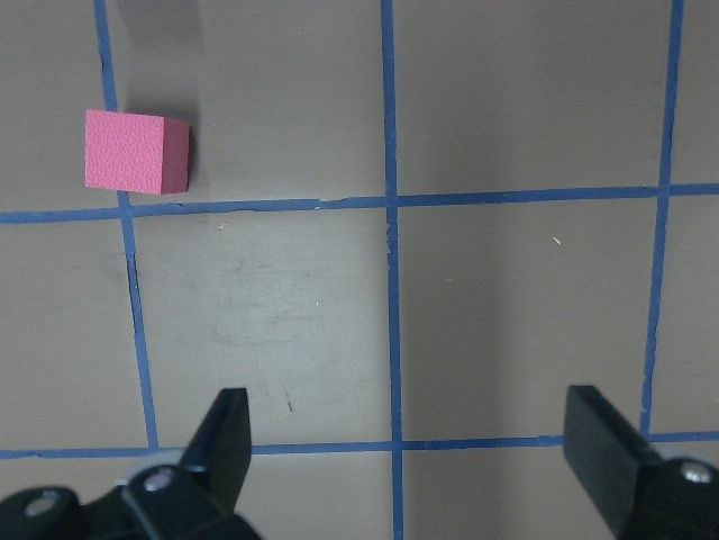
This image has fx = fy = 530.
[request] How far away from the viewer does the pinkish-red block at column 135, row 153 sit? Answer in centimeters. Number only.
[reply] 40.3
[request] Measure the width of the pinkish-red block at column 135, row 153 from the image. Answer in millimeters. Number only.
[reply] 80
